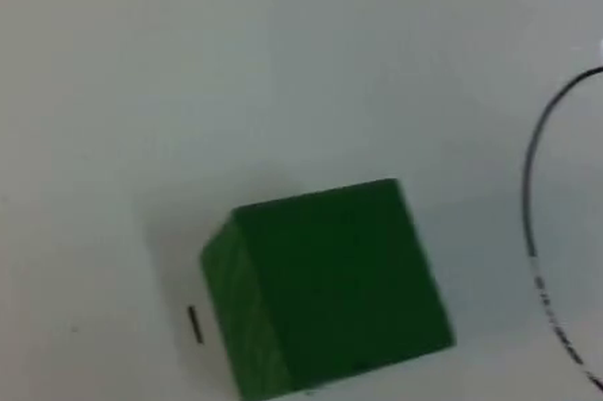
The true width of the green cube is 2.5 in.
